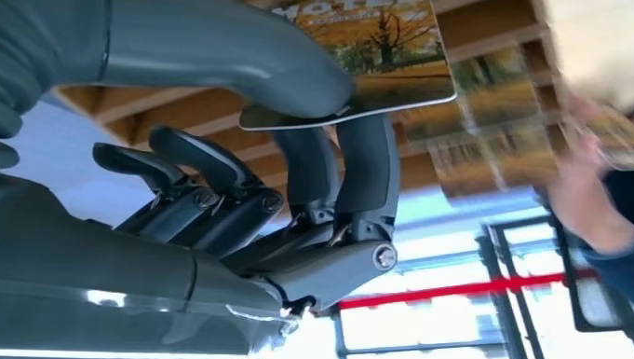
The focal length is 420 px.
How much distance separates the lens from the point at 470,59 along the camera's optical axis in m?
0.18

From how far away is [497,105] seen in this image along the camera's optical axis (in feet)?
0.58

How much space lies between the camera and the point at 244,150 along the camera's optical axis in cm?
22.4

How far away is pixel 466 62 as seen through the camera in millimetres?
181

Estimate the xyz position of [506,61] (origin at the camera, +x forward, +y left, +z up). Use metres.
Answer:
(0.177, -0.082, 0.051)

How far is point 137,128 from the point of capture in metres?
0.22

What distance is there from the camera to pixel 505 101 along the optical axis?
17.6 centimetres

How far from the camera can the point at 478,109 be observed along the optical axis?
0.18 metres

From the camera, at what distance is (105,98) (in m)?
0.20

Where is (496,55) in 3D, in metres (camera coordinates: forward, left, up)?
(0.177, -0.078, 0.054)

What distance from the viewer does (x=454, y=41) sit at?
0.17 meters
